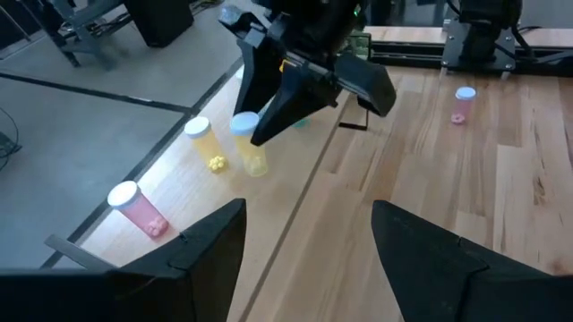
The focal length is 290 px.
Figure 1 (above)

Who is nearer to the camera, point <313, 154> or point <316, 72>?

Point <316, 72>

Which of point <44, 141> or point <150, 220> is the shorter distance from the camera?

Point <150, 220>

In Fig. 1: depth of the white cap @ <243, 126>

About 26.4 cm

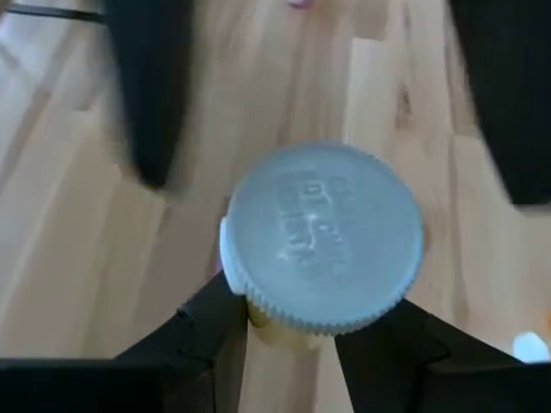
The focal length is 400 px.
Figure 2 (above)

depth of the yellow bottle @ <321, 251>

About 7.0 cm

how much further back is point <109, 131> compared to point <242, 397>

About 8.5 cm

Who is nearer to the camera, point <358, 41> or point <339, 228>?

Point <339, 228>

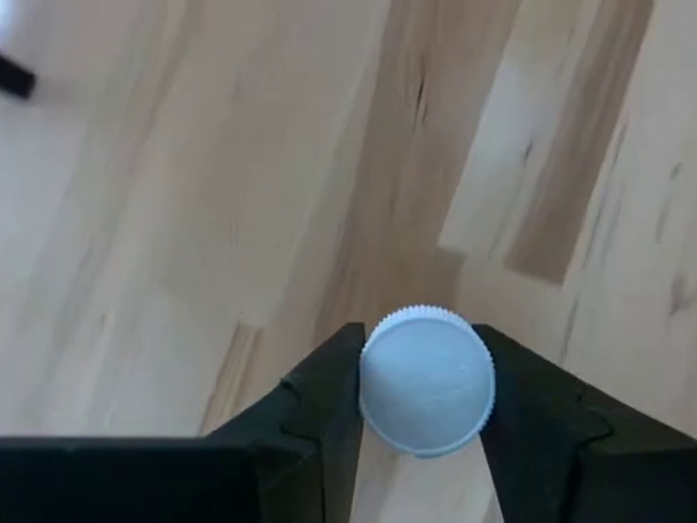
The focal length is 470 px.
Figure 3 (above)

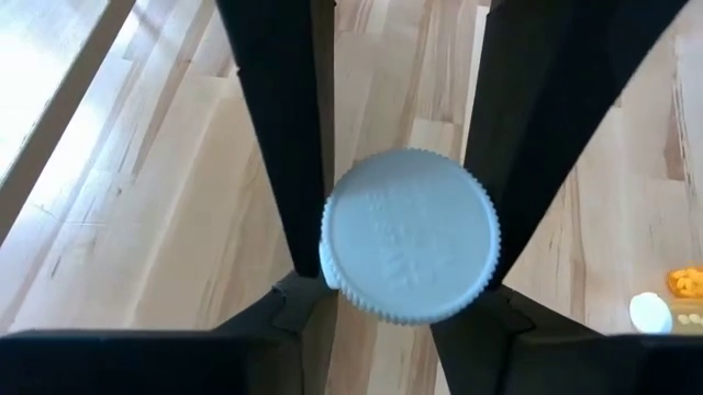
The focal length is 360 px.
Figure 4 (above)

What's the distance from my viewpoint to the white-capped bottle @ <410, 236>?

About 6.1 cm

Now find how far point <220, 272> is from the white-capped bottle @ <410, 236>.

About 24.5 cm

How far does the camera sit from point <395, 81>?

About 32.8 cm

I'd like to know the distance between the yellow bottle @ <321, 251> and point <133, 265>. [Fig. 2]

About 25.3 cm

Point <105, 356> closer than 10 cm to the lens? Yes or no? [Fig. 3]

No

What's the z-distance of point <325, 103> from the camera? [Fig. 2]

About 36.2 cm

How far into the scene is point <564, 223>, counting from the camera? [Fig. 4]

About 27.5 cm

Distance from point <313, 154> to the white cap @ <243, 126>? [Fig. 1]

About 9.2 cm

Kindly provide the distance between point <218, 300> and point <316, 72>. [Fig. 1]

About 21.6 cm

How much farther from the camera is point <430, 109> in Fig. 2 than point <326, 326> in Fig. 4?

28.4 cm

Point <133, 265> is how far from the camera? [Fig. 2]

About 29.3 cm

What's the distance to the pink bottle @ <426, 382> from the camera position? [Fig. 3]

About 8.3 cm

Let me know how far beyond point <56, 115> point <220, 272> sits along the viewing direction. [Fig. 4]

About 11.6 cm

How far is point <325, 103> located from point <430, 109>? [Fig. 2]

About 9.4 cm

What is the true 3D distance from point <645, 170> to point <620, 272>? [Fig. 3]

About 3.6 cm

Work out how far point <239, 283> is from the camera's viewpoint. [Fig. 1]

About 24.2 cm

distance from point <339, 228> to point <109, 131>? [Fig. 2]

About 32.1 cm

